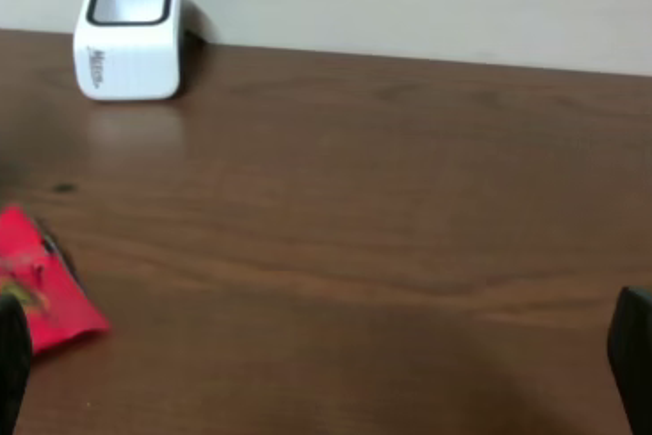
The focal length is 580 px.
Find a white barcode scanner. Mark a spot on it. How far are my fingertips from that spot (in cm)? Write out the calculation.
Where the fingertips would meet: at (308, 345), depth: about 9.5 cm
White barcode scanner: at (127, 34), depth: about 47.8 cm
Ahead = object depth - fingertip depth = 47.8 - 9.5 = 38.3 cm
Right of the fingertips: about -15.1 cm
Down from the fingertips: about -11.6 cm
Straight-line distance = sqrt(ahead^2 + right^2 + down^2) = sqrt(38.3^2 + (-15.1)^2 + (-11.6)^2) = 42.8 cm
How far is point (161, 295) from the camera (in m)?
0.317
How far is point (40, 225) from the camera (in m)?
0.365
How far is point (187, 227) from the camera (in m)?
0.366
